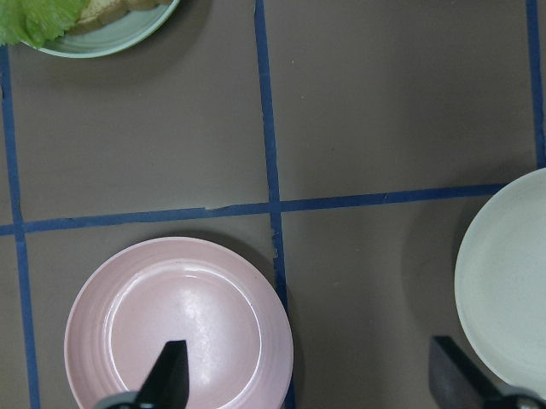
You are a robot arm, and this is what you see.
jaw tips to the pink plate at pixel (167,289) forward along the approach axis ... 0.21 m
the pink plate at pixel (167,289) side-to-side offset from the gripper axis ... 0.12 m left
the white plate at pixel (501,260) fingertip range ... 0.27 m
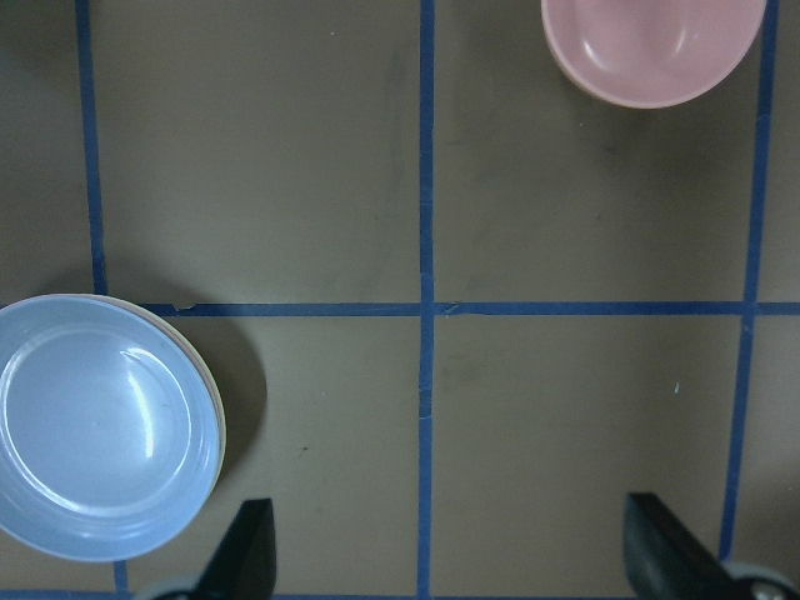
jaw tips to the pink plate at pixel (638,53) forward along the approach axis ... 0.27 m
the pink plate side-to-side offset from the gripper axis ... 0.15 m right
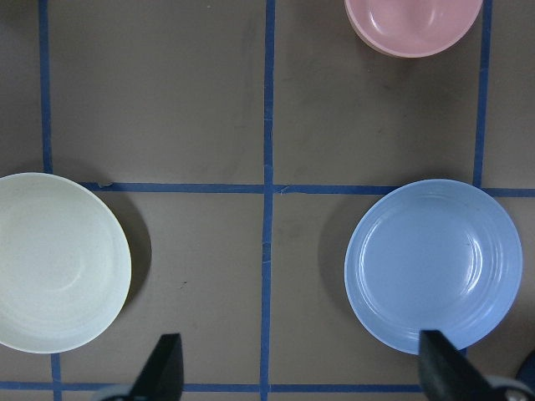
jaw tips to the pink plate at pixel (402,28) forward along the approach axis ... 0.29 m
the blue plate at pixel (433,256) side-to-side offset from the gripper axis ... 0.18 m right
